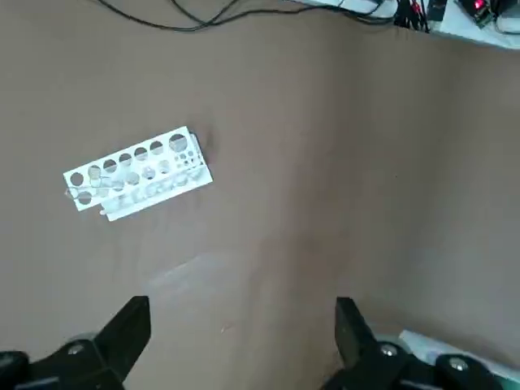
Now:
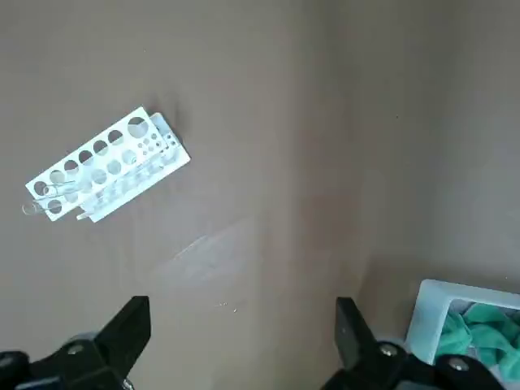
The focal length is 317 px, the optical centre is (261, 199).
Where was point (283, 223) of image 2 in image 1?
[283, 253]
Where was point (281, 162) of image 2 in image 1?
[292, 199]
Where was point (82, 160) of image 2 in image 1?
[121, 161]
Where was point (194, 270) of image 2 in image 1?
[193, 284]
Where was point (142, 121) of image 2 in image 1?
[183, 138]
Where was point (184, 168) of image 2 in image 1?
[204, 188]
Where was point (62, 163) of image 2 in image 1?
[102, 161]
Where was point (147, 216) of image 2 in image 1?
[160, 225]
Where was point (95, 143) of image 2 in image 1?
[137, 149]
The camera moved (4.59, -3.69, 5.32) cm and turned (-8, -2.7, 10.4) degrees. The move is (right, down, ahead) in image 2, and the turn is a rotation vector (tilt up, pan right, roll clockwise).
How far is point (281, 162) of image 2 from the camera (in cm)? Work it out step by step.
In image 1: (292, 199)
Lens distortion: small
Without the rotation = (292, 199) rotated by (8, 2.7, -10.4) degrees = (303, 147)
Shift in x = 303 - 281 = 22 px
Pixels from centre = 303 - 261 = 42 px
Depth = (focal length * move right - pixels from centre * move ahead) / shift = (317 * 4.59 - 42 * 5.32) / 22 = (1455.03 - 223.44) / 22 = 1231.59 / 22 = 56.0 cm
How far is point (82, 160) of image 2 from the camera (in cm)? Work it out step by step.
In image 1: (121, 161)
Lens distortion: small
Without the rotation = (121, 161) rotated by (8, 2.7, -10.4) degrees = (127, 141)
Shift in x = 127 - 82 = 45 px
Pixels from centre = 127 - 261 = -134 px
Depth = (focal length * move right - pixels from centre * move ahead) / shift = (317 * 4.59 - (-134) * 5.32) / 45 = (1455.03 - (-712.88)) / 45 = 2167.91 / 45 = 48.2 cm
